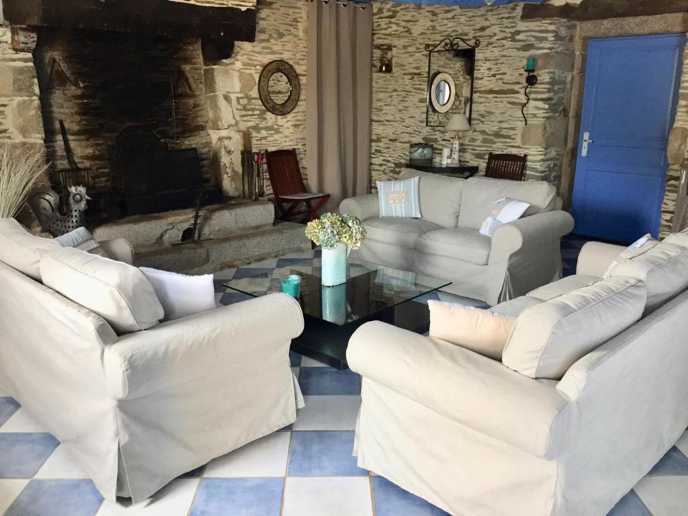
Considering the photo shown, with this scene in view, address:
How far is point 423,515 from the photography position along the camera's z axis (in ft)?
7.28

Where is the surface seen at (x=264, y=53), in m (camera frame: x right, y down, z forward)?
(-0.83, -2.13, 6.23)

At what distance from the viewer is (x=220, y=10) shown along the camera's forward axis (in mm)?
5387

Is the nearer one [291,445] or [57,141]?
[291,445]

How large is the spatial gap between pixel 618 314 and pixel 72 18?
4244mm

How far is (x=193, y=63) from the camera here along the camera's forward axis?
5855 millimetres

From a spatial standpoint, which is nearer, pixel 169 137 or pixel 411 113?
pixel 169 137

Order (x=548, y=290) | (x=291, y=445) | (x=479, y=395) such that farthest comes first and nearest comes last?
(x=548, y=290) > (x=291, y=445) > (x=479, y=395)

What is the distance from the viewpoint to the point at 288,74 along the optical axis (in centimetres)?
653

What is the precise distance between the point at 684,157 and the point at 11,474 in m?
5.47

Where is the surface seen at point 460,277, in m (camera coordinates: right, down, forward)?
(0.85, 0.14, 4.39)

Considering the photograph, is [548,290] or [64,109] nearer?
[548,290]

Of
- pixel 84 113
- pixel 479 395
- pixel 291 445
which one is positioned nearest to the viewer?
pixel 479 395

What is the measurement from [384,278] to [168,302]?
1.70m

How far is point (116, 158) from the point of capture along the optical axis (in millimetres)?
5309

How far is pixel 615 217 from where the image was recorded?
6211 millimetres

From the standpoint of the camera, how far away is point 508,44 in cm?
616

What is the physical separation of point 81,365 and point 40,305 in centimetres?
35

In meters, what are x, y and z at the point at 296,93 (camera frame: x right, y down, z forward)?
(-0.53, -1.83, 6.67)

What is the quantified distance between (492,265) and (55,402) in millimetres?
2844

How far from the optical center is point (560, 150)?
6402 mm

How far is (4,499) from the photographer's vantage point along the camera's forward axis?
2291 mm

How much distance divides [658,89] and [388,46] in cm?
300
